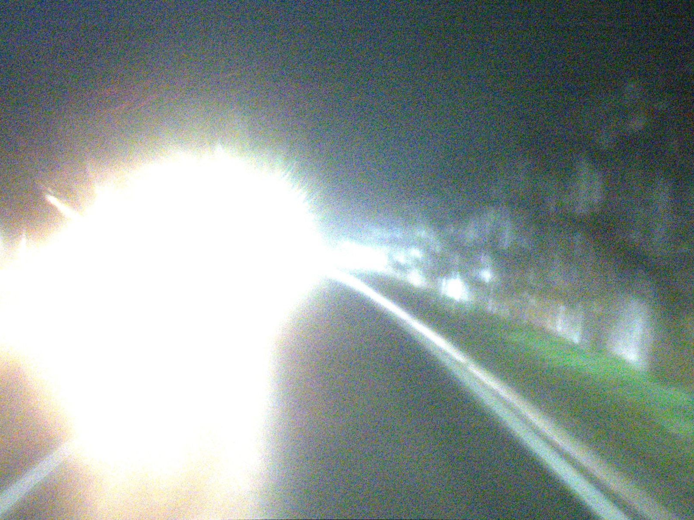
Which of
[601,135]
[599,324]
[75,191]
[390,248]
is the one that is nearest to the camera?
[599,324]

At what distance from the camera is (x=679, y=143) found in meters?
14.2

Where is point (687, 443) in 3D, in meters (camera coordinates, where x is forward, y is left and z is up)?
(9.69, -2.22, -1.19)

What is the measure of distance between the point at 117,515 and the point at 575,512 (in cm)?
253

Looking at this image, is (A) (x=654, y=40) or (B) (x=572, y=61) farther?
(B) (x=572, y=61)

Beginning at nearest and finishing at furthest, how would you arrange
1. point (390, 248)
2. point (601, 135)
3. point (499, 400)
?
point (499, 400) → point (601, 135) → point (390, 248)

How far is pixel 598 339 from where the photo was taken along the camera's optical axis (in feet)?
52.2

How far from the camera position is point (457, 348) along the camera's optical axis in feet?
64.8

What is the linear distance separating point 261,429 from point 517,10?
126ft

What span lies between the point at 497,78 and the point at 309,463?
42.1 m

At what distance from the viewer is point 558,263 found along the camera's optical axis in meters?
20.0

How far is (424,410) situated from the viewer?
1329 centimetres

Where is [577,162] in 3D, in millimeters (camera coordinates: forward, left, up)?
(20067, -3119, 1312)

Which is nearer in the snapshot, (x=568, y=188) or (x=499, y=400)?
(x=499, y=400)

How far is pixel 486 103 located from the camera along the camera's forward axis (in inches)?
2344

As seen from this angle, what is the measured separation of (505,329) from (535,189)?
3.14 metres

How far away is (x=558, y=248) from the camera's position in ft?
66.1

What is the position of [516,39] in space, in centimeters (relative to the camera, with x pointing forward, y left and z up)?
(4941, -564, 729)

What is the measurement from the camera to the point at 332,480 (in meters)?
9.38

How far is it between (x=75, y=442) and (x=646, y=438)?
4069 millimetres

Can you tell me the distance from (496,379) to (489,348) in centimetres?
316

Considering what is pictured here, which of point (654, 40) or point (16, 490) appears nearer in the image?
point (16, 490)

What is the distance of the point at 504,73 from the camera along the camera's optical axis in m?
51.1
